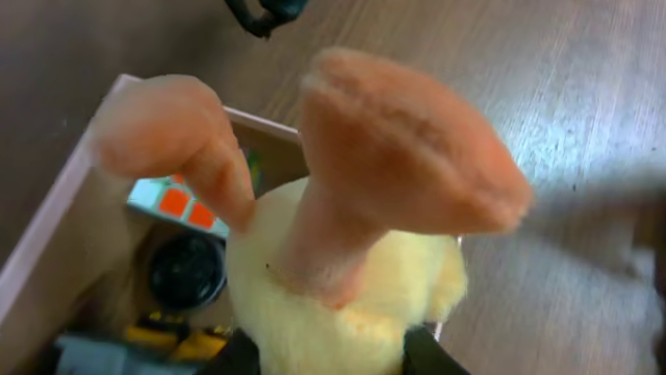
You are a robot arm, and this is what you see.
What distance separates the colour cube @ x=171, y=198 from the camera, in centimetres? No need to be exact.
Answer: 20 centimetres
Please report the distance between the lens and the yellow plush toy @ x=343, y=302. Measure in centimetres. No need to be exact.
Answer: 7 centimetres
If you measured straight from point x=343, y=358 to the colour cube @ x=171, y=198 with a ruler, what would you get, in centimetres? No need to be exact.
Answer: 17 centimetres
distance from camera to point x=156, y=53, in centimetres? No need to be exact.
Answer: 29 centimetres
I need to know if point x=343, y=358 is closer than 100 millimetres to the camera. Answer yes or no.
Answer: Yes
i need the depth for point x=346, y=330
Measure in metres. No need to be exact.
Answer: 0.07 metres
